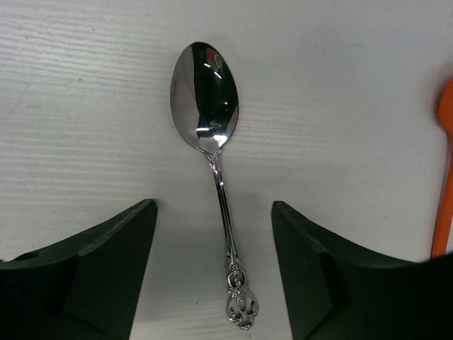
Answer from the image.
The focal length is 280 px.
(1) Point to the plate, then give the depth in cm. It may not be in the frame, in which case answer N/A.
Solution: N/A
(2) Find the silver spoon. Give the pixel, then the depth in cm. It may not be in the frame, in which case answer N/A.
Solution: [204, 92], 12.4 centimeters
